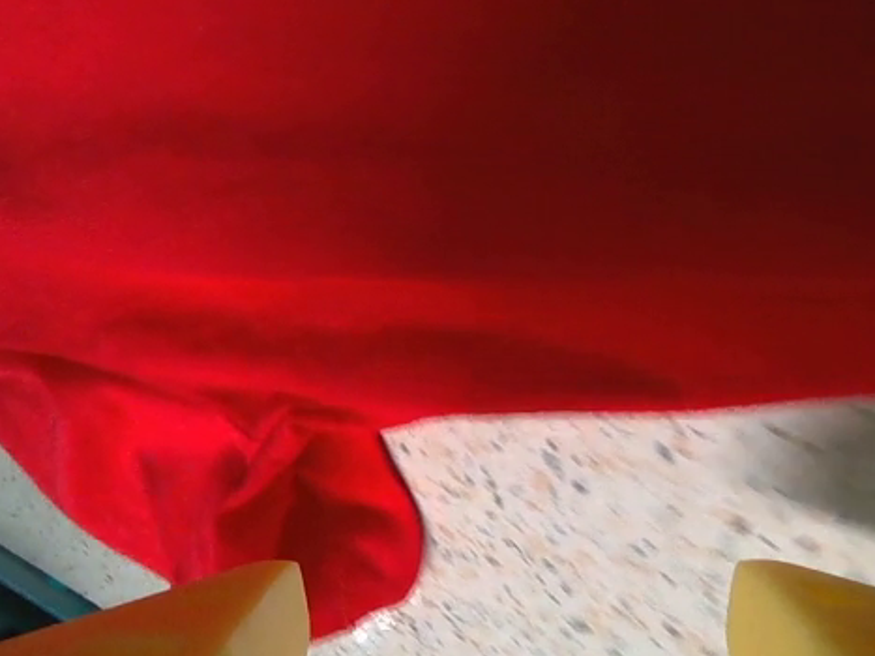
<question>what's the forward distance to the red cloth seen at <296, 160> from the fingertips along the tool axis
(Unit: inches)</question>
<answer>1.3</answer>
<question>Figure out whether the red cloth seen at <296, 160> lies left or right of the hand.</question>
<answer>left</answer>
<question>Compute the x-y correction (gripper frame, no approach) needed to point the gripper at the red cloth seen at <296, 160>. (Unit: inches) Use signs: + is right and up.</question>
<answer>(-1.2, 1.9)</answer>
